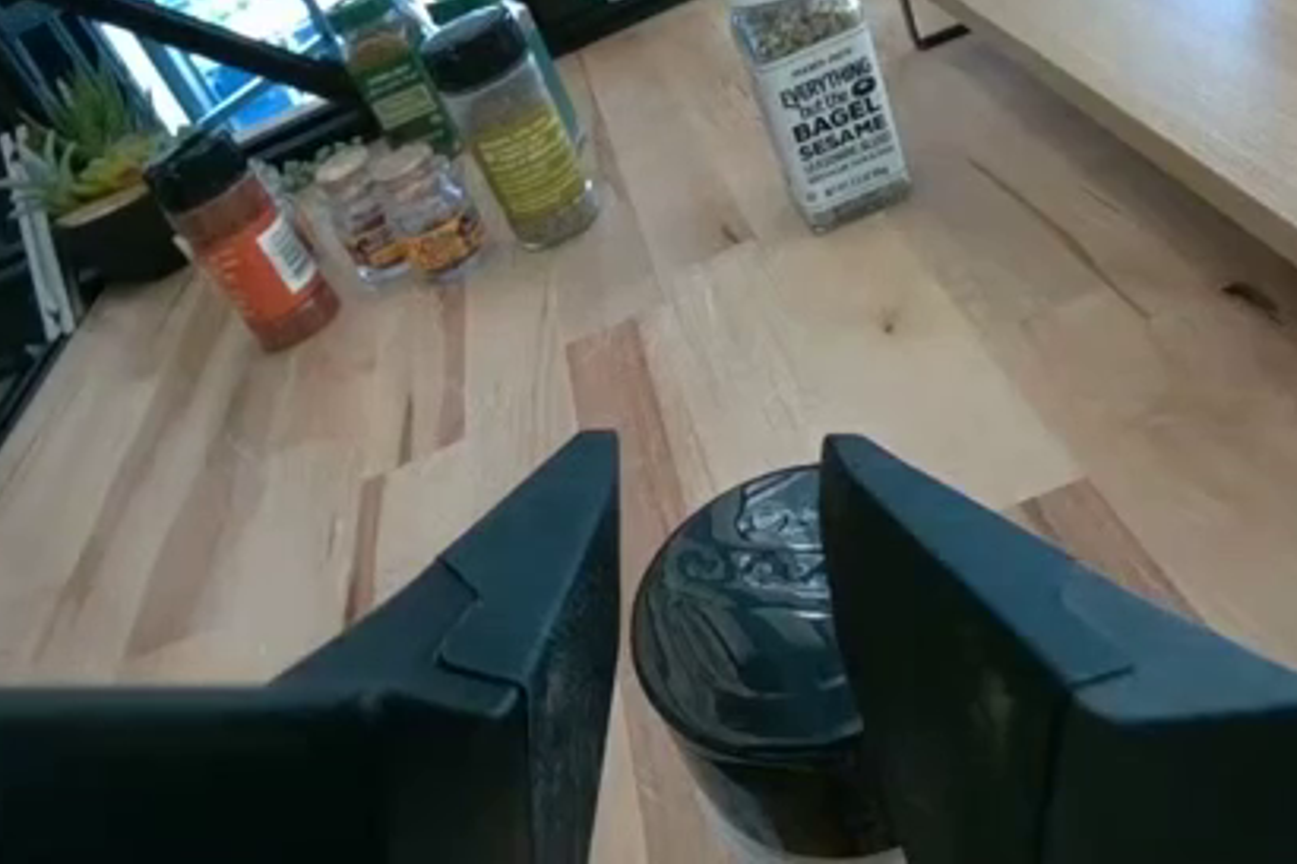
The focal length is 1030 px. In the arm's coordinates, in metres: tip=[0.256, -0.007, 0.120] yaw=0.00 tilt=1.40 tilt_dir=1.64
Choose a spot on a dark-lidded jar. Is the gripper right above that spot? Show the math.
Dark-lidded jar: pixel (754, 644)
Going straight down, the gripper lands at: (786, 609)
Gap right in the image: about -0.004 m
Gap up in the image: about -0.004 m
Image right, in the arm's axes = (cos(yaw), sin(yaw)) = (cos(0.00), sin(0.00)) = (1.000, 0.000)
Image up, in the arm's axes = (-sin(yaw), cos(yaw)) = (0.000, 1.000)
Move = gap right * image right + gap up * image up = -0.004 * (1.000, 0.000) + (-0.004) * (0.000, 1.000) = (-0.004, -0.004) m
New position = tip + move = (0.256, -0.007) + (-0.004, -0.004) = (0.252, -0.011) m
Length of the move = sqrt((-0.004)^2 + (-0.004)^2) = 0.006 m
Lined up (within 0.02 m)? 0.006 < 0.02, so yes
